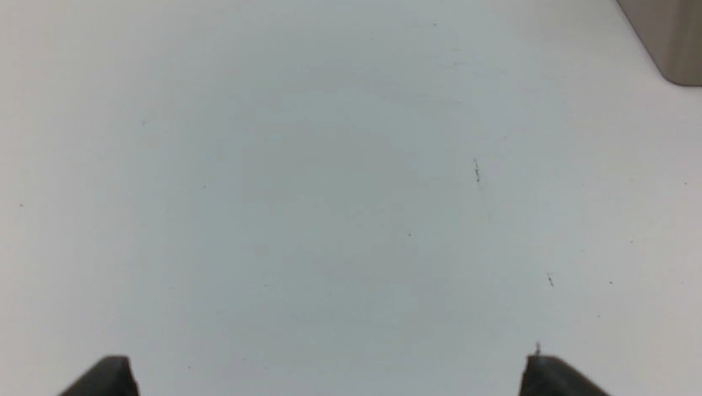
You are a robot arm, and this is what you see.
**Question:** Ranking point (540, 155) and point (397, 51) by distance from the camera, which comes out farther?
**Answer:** Point (397, 51), by depth.

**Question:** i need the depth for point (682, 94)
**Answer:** Around 42.1 cm.

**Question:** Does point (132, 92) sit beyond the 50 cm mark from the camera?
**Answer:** No.

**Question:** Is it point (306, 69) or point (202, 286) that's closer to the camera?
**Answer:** Point (202, 286) is closer to the camera.

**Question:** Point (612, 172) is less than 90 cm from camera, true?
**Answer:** Yes.

